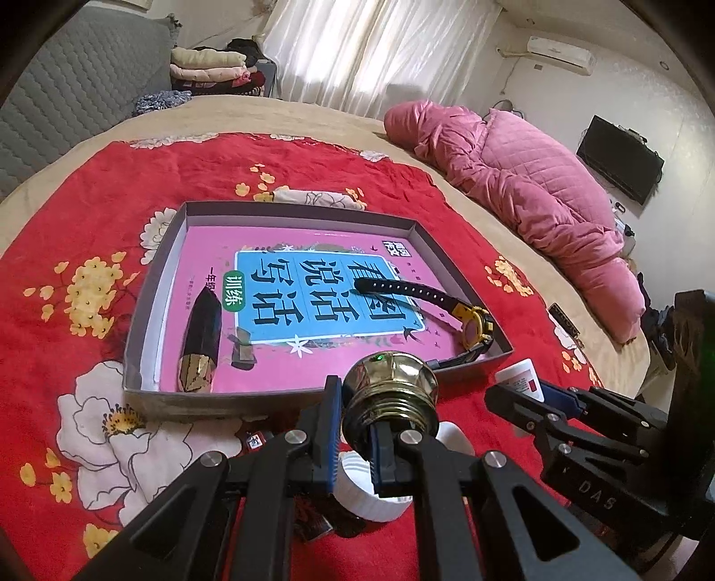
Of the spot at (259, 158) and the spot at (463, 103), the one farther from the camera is the spot at (463, 103).
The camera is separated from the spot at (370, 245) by 33.4 centimeters.
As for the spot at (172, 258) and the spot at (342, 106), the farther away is the spot at (342, 106).
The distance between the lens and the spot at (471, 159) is 75.0 centimeters.
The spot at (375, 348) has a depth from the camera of 22.2 centimeters.
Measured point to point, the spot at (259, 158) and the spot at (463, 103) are 321.1 centimeters apart.
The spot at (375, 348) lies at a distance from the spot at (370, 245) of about 16.0 centimeters.
